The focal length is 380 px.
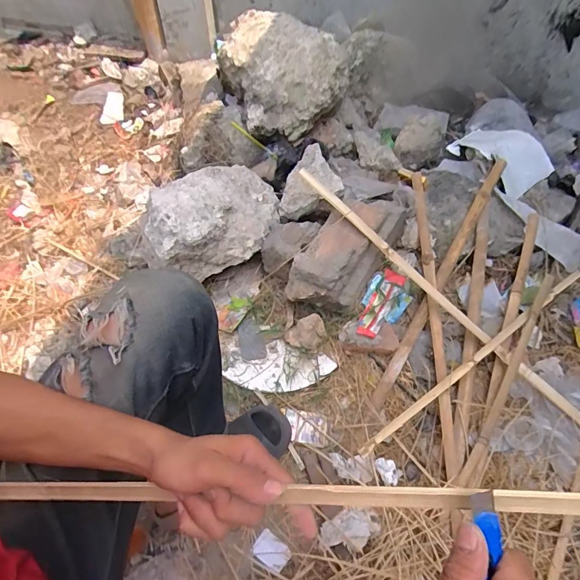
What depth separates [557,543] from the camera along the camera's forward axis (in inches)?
25.41

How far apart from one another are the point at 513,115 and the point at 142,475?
1.403 meters

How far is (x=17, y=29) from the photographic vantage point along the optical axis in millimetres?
1567

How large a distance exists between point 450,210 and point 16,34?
170.7 cm

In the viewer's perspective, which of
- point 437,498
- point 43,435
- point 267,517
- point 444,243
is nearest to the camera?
point 437,498

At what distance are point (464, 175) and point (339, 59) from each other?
479 millimetres

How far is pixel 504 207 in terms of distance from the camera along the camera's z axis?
106.3 centimetres

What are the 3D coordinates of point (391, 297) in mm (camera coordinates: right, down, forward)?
(254, 24, 948)

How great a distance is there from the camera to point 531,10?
1166mm

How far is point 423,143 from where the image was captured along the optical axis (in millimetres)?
1152

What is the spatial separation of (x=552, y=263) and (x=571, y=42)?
2.227 feet

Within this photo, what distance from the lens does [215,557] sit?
674mm

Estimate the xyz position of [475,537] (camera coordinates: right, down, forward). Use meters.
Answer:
(0.117, 0.156, 0.221)

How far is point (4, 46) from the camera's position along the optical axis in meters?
1.443

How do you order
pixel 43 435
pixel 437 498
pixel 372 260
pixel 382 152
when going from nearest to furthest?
pixel 437 498, pixel 43 435, pixel 372 260, pixel 382 152

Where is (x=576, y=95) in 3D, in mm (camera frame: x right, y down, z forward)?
(897, -598, 1256)

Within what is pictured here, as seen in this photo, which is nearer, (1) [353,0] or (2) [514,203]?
(2) [514,203]

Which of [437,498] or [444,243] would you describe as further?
[444,243]

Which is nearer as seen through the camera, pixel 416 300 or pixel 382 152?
pixel 416 300

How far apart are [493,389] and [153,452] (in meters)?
0.745

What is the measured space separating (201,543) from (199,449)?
1.764 feet

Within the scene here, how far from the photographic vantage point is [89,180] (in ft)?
3.874

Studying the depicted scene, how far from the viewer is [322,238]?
2.985 ft
